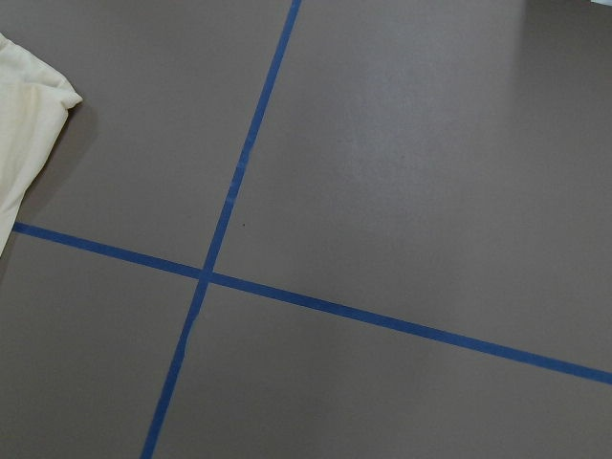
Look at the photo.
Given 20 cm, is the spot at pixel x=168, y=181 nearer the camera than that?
No
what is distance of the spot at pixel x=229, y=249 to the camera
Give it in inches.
16.7 in from the camera.
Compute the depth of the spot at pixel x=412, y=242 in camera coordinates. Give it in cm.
Close to 42.3 cm.
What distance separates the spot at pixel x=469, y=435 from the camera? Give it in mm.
Close to 379 mm.
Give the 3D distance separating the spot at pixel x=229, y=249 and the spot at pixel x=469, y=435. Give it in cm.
It comes to 26.9 cm.
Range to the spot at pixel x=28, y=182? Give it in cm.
The camera is 43.5 cm from the spot at pixel x=28, y=182.
